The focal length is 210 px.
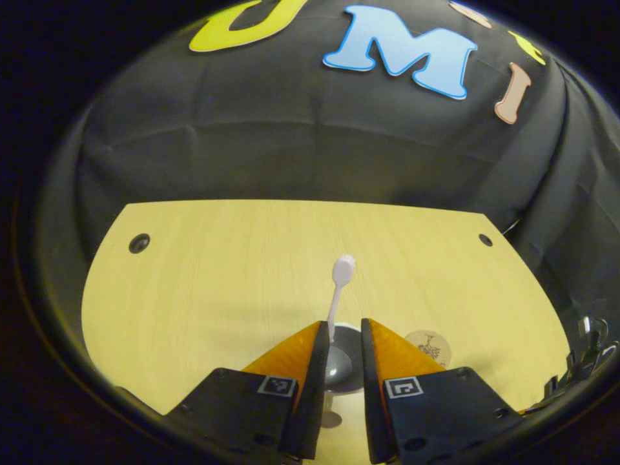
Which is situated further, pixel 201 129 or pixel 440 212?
pixel 440 212

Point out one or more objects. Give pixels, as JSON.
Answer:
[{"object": "toothbrush", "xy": [344, 270]}]

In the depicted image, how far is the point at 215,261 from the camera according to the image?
13.65 inches

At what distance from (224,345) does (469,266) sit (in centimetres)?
52.3

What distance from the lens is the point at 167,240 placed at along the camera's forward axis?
374mm

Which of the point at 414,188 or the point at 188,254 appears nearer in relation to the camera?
the point at 188,254

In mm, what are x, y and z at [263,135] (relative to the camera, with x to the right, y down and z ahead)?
(-127, -280, 469)

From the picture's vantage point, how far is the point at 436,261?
1.263 feet

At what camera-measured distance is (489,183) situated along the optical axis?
572mm

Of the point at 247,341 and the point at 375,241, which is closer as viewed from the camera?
the point at 247,341

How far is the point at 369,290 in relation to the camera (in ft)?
1.060

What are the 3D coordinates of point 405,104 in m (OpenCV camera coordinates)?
(0.240, -0.398, 0.414)

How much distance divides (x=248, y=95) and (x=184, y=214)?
365 millimetres

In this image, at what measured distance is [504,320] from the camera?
0.244 m

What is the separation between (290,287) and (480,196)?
826mm

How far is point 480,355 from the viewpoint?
0.201 m

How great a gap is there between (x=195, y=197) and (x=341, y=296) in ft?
1.771

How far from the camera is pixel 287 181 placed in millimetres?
558
